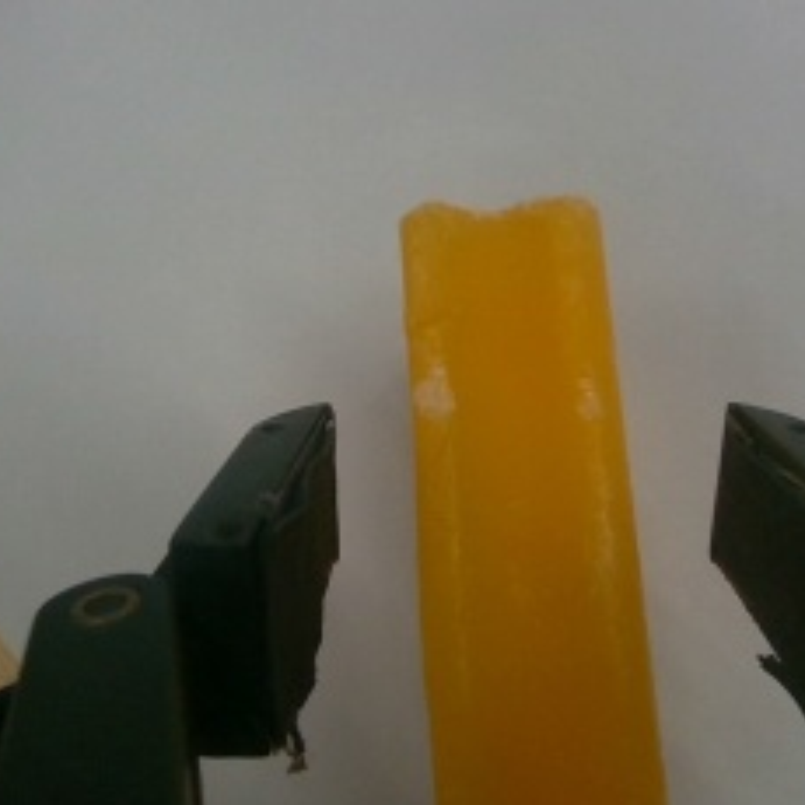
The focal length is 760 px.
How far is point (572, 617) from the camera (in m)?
0.10
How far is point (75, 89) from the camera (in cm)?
19.2
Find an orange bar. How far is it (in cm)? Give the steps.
Position in the image: (530, 565)
Endpoints: (417, 533), (630, 515)
Apparent size = sqrt((630 - 417)^2 + (533 - 515)^2) = 214 px
Physical size: about 3.0 cm
Distance from the camera = focal length * physical size / apparent size = 760 * 3.0 / 214 = 10.7 cm
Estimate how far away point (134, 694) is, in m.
0.06
